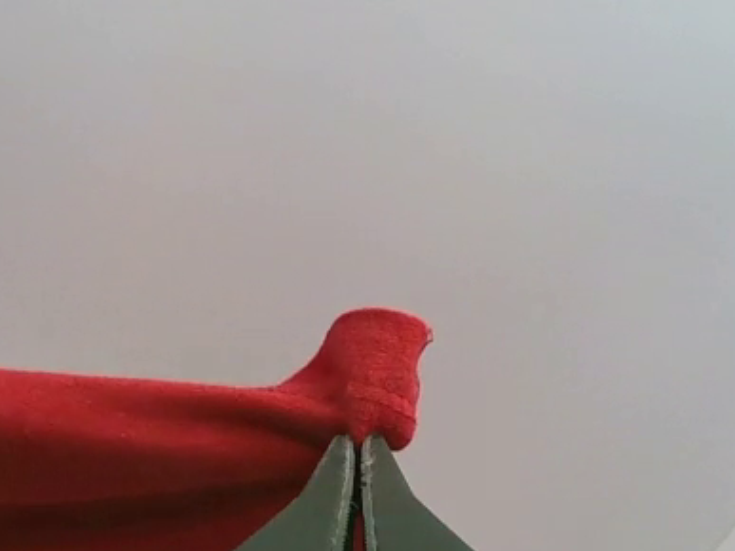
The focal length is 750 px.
The photo places the point at [399, 194] at a depth of 645 millimetres.
Measured from the camera, the point at [644, 238] is 609 millimetres away.
As the crow flies, the point at [200, 141] to the point at [325, 238] is 139 millimetres.
The segment joining the point at [50, 323] and the point at [399, 194] has a length of 376 millimetres.
The camera's distance to the point at [325, 238] comes out to 667 millimetres.
The point at [200, 141] has a depth from the camera of 671 millimetres.
From where the picture was taken, the point at [378, 489] is about 109 millimetres away.
The point at [644, 238] and the point at [462, 502] sit about 295 millimetres from each other.
